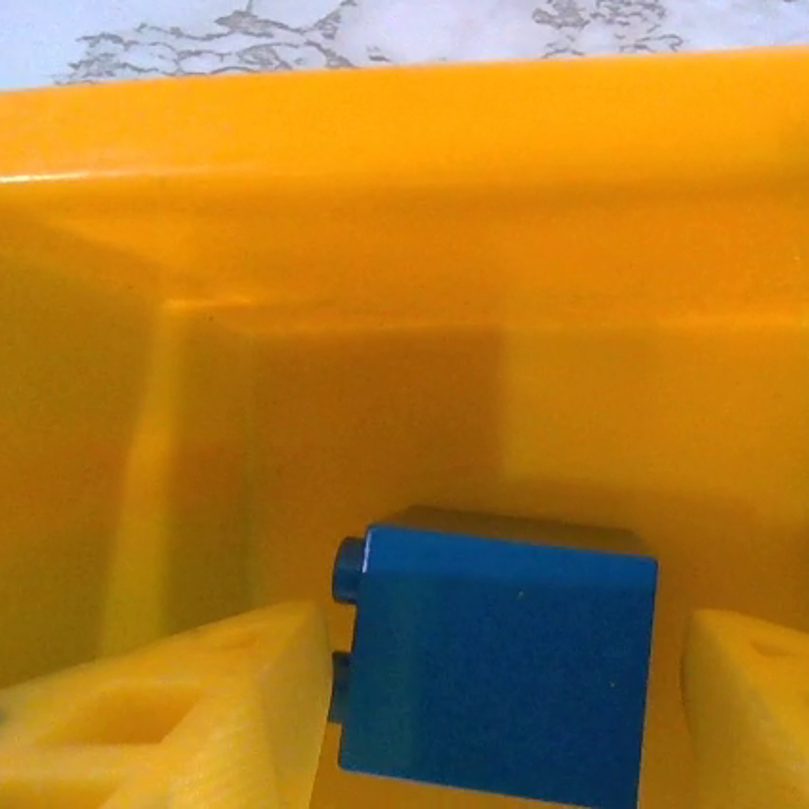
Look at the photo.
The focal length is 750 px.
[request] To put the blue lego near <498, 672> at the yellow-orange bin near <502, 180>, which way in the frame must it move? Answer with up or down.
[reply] Up.
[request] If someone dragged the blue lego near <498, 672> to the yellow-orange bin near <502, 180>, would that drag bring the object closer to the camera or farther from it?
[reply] Closer.
